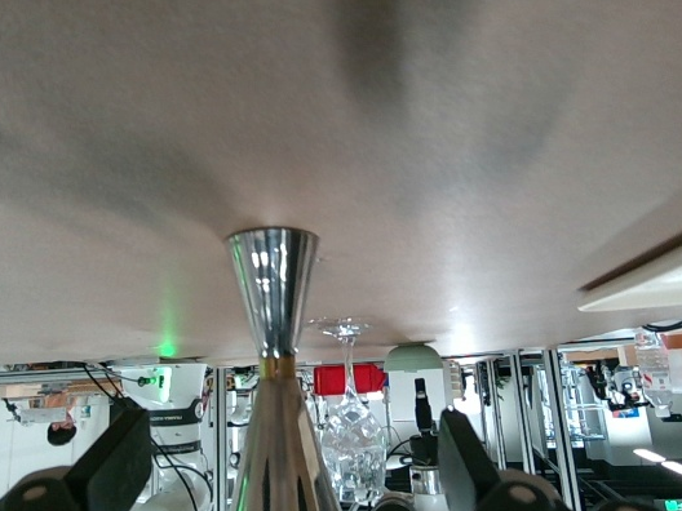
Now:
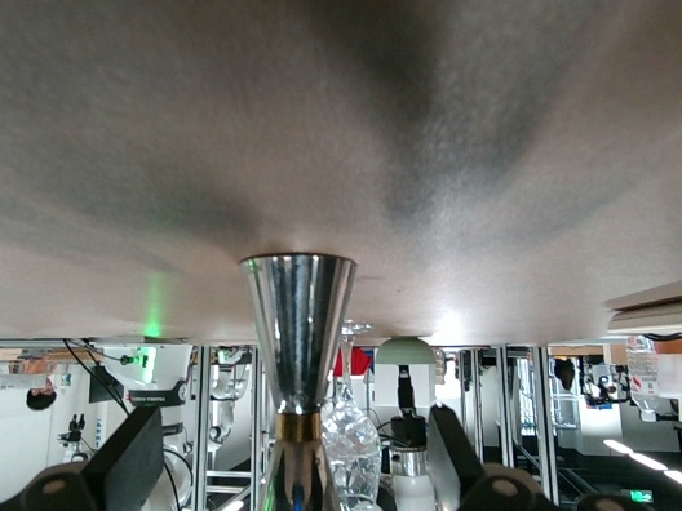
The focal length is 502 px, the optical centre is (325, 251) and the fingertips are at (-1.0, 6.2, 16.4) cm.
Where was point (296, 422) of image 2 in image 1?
[274, 365]
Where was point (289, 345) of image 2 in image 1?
[267, 303]
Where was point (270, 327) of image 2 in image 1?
[251, 291]
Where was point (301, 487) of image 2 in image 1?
[276, 427]
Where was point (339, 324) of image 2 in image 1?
[308, 287]
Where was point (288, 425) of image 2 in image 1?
[267, 368]
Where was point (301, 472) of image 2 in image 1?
[278, 414]
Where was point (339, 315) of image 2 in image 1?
[305, 280]
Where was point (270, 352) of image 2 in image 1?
[252, 312]
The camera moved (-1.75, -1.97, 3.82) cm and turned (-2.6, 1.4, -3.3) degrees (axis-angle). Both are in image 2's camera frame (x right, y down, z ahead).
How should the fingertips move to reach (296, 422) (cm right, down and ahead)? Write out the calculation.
Same point in image 1: (274, 365)
Lens distortion: small
Without the rotation = (274, 365) rotated by (2.6, -1.4, 3.3) degrees = (256, 338)
Shift in y = 338 - 422 = -84 px
Pixels from centre = 338 - 251 = 87 px
Depth = (focal length * move down - pixels from centre * move ahead) / shift = (502 * (-1.97) - 87 * 3.82) / (-84) = (-988.94 - 332.34) / (-84) = -1321.28 / (-84) = 15.7 cm
Right of the camera = (x - centre x) * depth / focal length = (296 - 325) * 15.7 / 502 = -0.9 cm
Down from the camera = (y - centre y) * depth / focal length = (422 - 251) * 15.7 / 502 = 5.3 cm
From the fingertips = (right, down, depth) - fingertips = (-0.9, 5.3, 15.7) - (-1.0, 6.2, 16.4) = (0.1, -0.9, -0.7) cm
If I closed now, would that point be between the fingertips? yes
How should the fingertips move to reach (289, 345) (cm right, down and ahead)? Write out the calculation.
Same point in image 1: (267, 303)
Lens distortion: small
Without the rotation = (267, 303) rotated by (2.6, -1.4, 3.3) degrees = (253, 276)
Shift in y = 276 - 345 = -69 px
Pixels from centre = 276 - 251 = 25 px
Depth = (focal length * move down - pixels from centre * move ahead) / shift = (502 * (-1.97) - 25 * 3.82) / (-69) = (-988.94 - 95.5) / (-69) = -1084.44 / (-69) = 15.7 cm
Right of the camera = (x - centre x) * depth / focal length = (289 - 325) * 15.7 / 502 = -1.1 cm
Down from the camera = (y - centre y) * depth / focal length = (345 - 251) * 15.7 / 502 = 2.9 cm
From the fingertips = (right, down, depth) - fingertips = (-1.1, 2.9, 15.7) - (-1.0, 6.2, 16.4) = (-0.1, -3.3, -0.7) cm
If I closed now, would that point be between the fingertips? no
